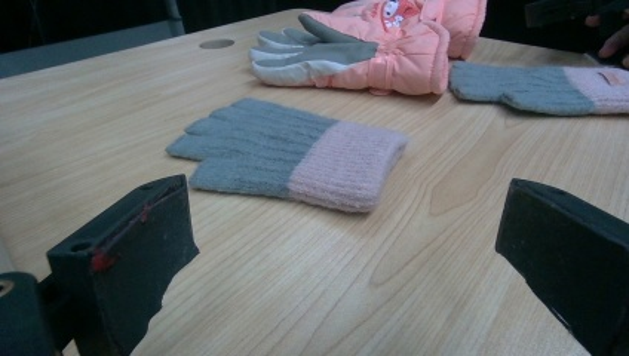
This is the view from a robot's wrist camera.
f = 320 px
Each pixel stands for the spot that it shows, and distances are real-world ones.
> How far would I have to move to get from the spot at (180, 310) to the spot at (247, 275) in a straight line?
3.2 centimetres
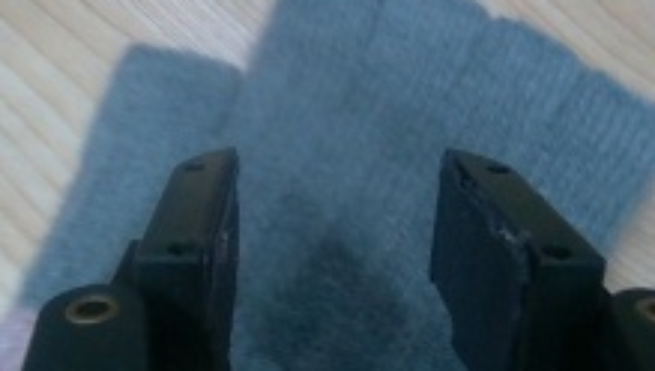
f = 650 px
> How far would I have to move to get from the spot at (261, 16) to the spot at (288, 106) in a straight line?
3.9 centimetres
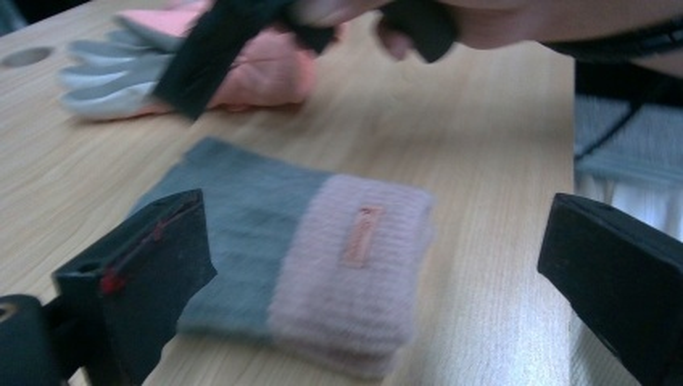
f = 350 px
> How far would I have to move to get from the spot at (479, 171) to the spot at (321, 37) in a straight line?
12.4 centimetres
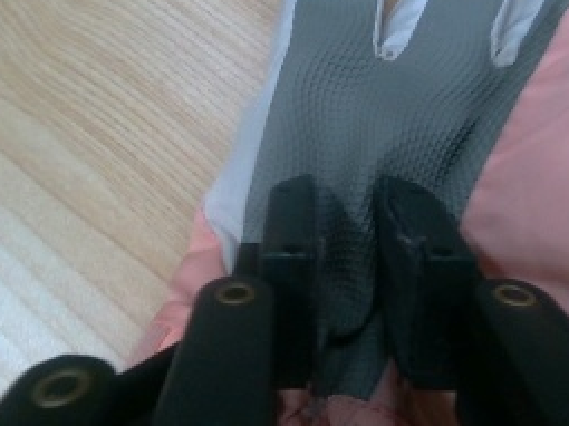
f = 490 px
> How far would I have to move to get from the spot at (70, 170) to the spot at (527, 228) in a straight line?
11.4 centimetres
